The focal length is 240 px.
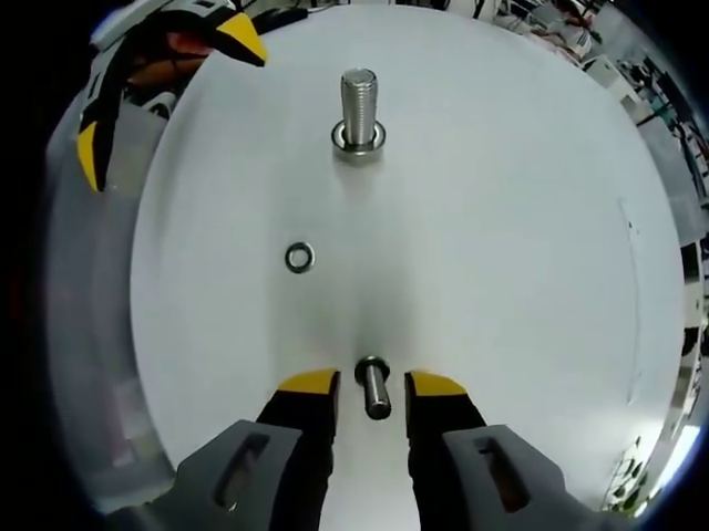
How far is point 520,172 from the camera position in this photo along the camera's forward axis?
0.503 feet

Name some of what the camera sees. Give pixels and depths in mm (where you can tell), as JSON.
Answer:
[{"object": "washer", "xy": [298, 258], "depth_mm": 142}, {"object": "small bolt", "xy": [374, 391]}, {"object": "large bolt", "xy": [359, 112], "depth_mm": 107}]

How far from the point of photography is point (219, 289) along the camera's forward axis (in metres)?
0.139

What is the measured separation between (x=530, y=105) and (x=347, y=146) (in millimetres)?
238

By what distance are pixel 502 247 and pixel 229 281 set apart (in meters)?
0.188

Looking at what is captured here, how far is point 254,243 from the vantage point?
144 mm

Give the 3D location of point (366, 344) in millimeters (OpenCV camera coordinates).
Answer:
(2, 44, 134)

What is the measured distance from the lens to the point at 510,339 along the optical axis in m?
0.134

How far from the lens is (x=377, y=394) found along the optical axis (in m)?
0.084

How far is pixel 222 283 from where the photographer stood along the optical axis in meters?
0.140

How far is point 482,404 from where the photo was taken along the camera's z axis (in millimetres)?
127

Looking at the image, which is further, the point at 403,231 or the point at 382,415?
the point at 403,231

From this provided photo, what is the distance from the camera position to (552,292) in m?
0.139

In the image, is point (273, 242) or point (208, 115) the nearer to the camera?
point (273, 242)

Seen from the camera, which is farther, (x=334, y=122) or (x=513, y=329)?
(x=334, y=122)

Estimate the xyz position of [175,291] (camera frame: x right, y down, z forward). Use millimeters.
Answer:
(-144, 16, 139)

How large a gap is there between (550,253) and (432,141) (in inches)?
5.08

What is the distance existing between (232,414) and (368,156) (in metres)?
0.202
